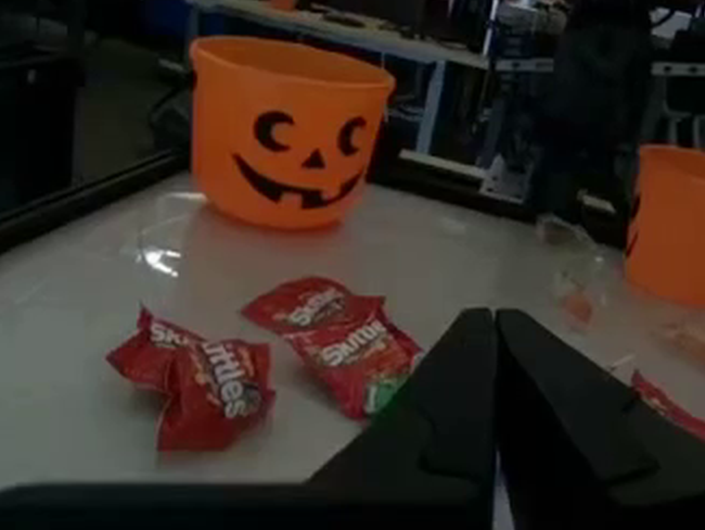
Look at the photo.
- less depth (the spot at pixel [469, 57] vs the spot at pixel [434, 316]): the spot at pixel [434, 316]
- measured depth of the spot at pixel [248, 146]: 0.59 m
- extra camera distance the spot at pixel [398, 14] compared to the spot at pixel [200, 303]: 2.74 m
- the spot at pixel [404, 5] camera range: 3.21 m
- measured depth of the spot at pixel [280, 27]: 3.03 m
